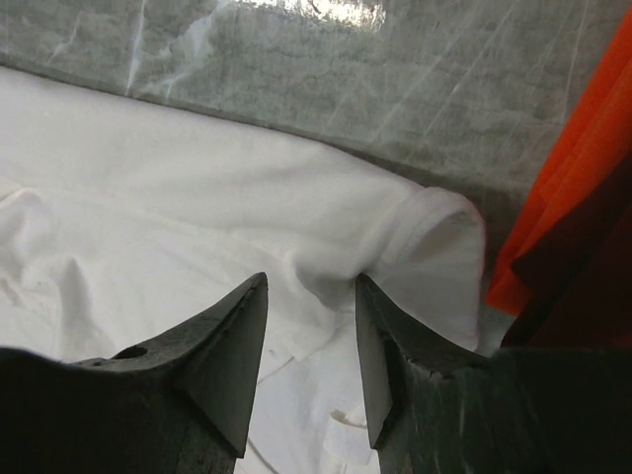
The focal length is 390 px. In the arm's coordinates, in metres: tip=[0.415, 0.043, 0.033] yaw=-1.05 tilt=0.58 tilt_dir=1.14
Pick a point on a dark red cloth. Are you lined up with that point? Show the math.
Dark red cloth: at (576, 272)
Where the gripper would land: (322, 267)
Gap right in the image ≈ 0.080 m
Gap up in the image ≈ 0.030 m
Image right, in the arm's axes = (cos(yaw), sin(yaw)) = (cos(-1.05), sin(-1.05)) = (0.498, -0.867)
Image up, in the arm's axes = (-sin(yaw), cos(yaw)) = (0.867, 0.498)
Move = gap right · image right + gap up · image up = 0.080 · (0.498, -0.867) + 0.030 · (0.867, 0.498) = (0.066, -0.054) m
Target = tip + move = (0.415, 0.043) + (0.066, -0.054) = (0.481, -0.011) m
Length of the move = √(0.066² + (-0.054)²) = 0.085 m
Lined up (within 0.02 m)? 0.085 ≥ 0.02, so no
